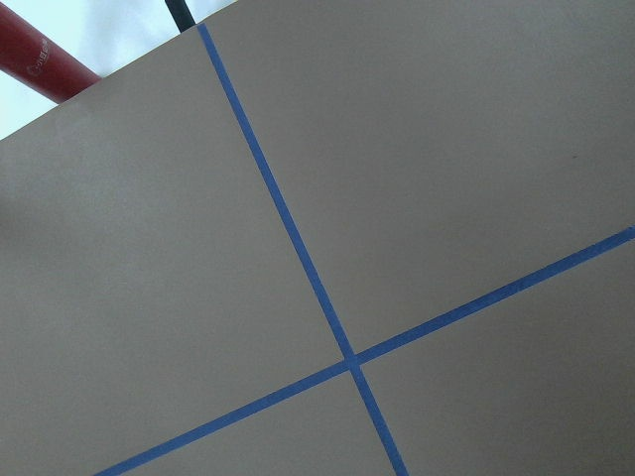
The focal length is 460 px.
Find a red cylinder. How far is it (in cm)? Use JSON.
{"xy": [44, 64], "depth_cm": 54.2}
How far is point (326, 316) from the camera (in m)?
0.432
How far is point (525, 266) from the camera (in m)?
0.404
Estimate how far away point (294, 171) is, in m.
0.460
